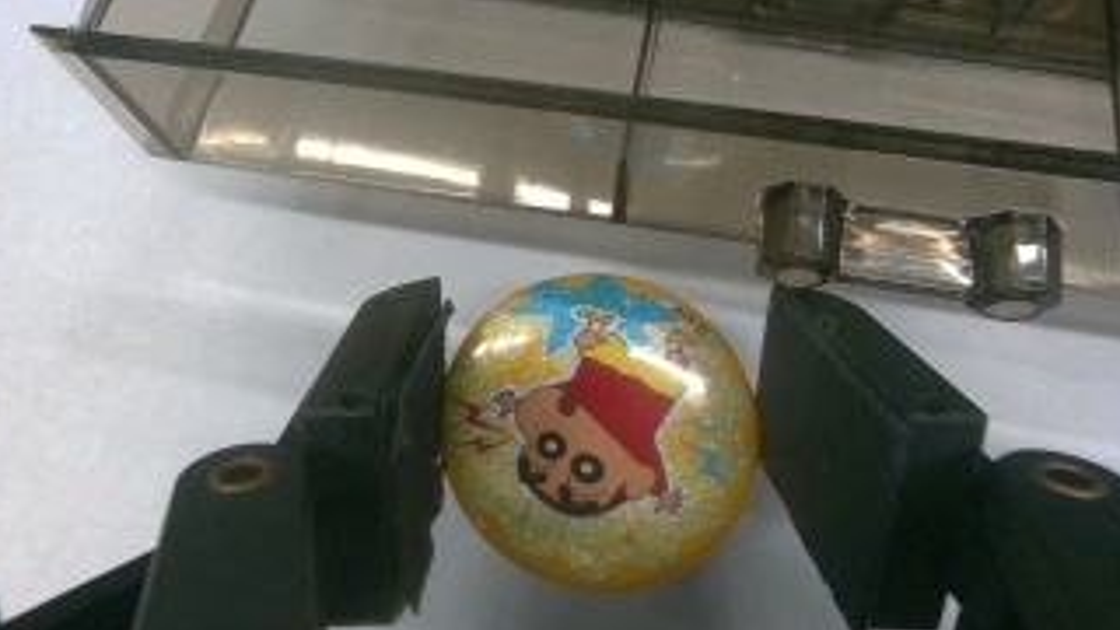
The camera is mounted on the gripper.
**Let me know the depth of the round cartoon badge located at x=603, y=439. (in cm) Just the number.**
8.5

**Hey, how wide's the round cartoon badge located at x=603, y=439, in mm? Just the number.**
35

